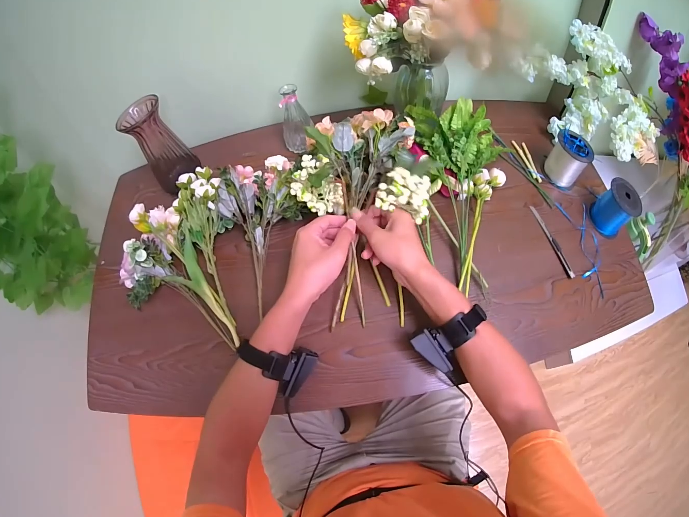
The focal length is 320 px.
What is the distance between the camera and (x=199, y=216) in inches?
19.13

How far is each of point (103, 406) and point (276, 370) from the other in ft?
1.37

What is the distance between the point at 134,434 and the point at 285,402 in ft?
2.50

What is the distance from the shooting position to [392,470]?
1.535 ft

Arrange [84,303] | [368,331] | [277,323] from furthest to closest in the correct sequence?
[84,303]
[368,331]
[277,323]

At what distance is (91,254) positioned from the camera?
60.2cm

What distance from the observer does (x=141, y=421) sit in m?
0.75

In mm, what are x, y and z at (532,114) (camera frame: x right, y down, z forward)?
(496, -383, 664)

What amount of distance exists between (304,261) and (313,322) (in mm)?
120

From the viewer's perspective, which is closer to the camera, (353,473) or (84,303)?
(353,473)

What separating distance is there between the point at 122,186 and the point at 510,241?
35.04 inches

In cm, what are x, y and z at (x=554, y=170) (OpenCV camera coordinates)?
(44.5, -18.9, 54.5)

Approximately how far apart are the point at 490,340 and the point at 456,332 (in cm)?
4.4

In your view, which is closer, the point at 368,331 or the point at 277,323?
the point at 277,323

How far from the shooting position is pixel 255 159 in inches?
24.60

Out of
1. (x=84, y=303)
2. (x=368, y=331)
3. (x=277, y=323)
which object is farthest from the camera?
(x=84, y=303)

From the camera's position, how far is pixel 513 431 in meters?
0.31

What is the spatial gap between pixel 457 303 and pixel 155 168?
608 millimetres

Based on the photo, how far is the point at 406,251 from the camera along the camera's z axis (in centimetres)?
39.7

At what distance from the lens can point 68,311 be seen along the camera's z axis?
566 millimetres

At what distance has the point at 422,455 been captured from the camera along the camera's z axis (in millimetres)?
514

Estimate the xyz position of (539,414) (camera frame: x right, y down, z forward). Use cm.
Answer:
(24.0, 18.9, 29.9)
